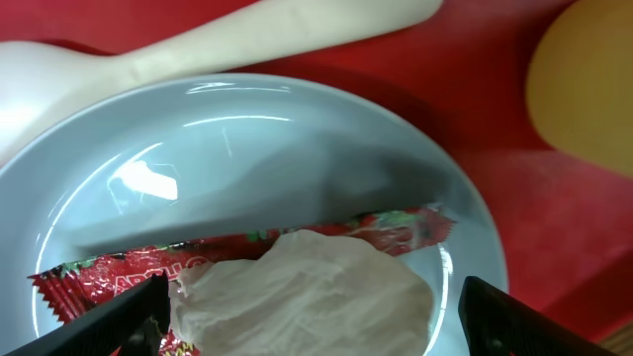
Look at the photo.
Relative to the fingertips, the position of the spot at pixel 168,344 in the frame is lower.
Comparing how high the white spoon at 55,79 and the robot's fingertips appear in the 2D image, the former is higher.
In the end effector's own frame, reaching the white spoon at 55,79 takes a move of 7.3 cm to the left, 5.8 cm up and 2.2 cm forward.
